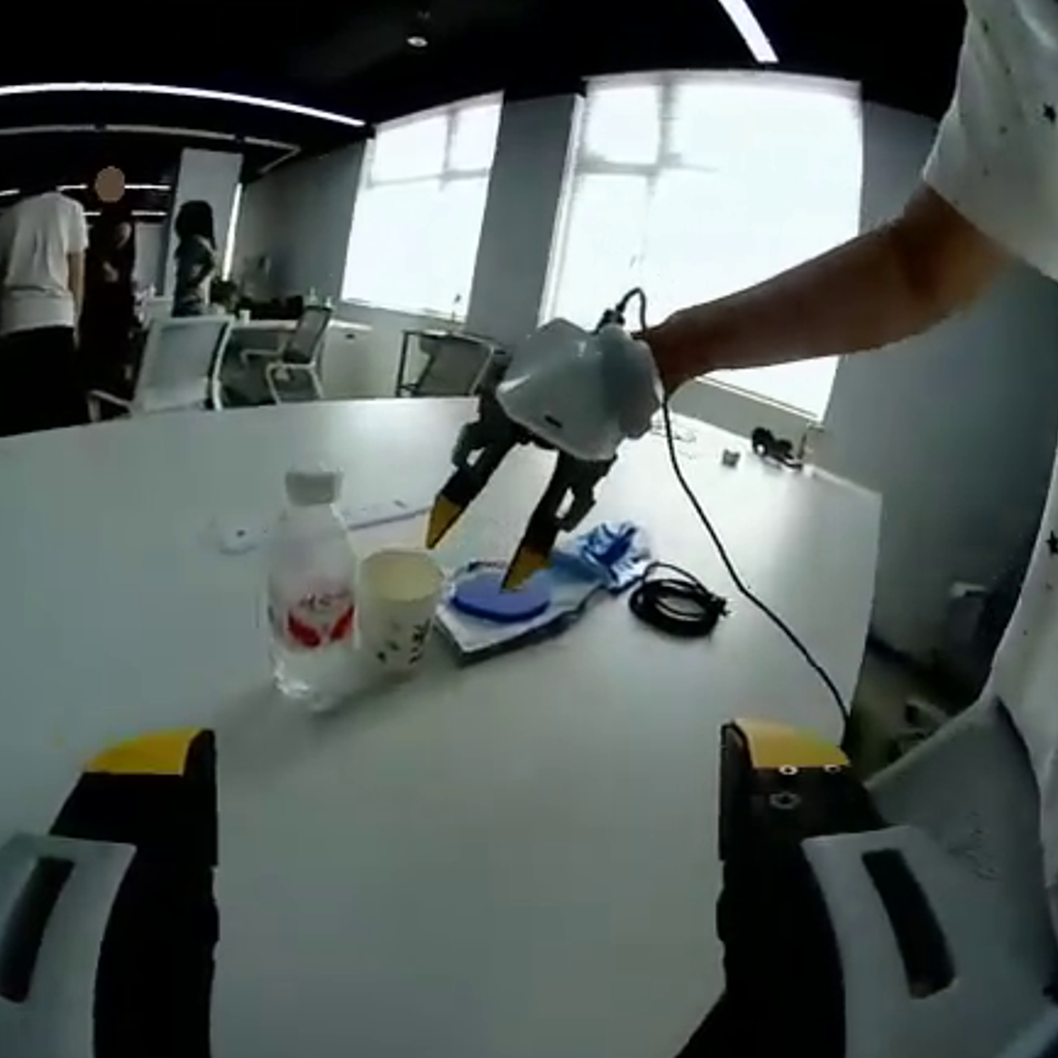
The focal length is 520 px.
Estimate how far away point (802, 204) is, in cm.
178.3
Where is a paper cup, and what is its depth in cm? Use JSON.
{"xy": [401, 609], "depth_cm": 37.0}
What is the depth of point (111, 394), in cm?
176.0
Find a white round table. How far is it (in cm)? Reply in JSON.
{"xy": [40, 585], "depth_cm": 37.6}
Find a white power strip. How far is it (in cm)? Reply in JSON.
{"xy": [384, 511], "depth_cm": 68.0}
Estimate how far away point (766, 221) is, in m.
1.952
